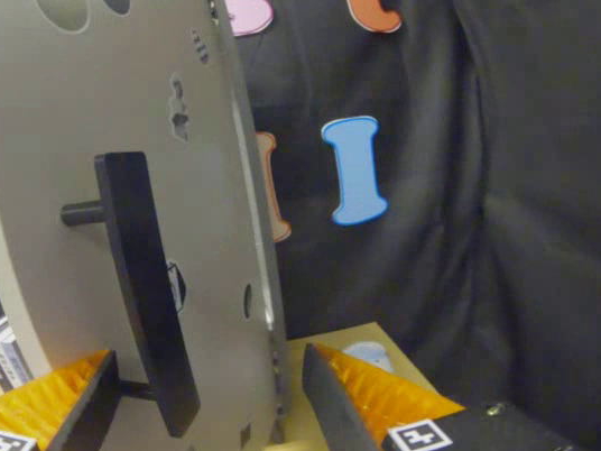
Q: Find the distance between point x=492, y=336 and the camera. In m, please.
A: It's 0.997 m away.
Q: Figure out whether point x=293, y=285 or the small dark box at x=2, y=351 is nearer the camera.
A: The small dark box at x=2, y=351 is nearer the lens.
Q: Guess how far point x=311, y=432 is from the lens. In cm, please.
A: About 59.1 cm.
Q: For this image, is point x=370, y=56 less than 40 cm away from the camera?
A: no
